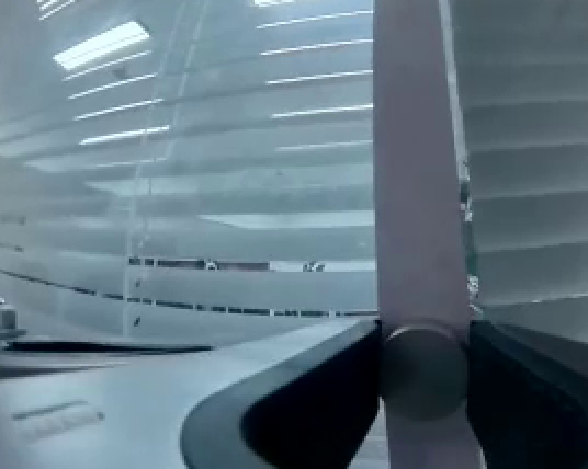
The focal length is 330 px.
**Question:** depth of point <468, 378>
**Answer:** approximately 9.7 centimetres

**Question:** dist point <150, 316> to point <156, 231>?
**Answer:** approximately 5.0 centimetres

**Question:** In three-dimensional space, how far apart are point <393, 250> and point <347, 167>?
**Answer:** approximately 7.1 centimetres

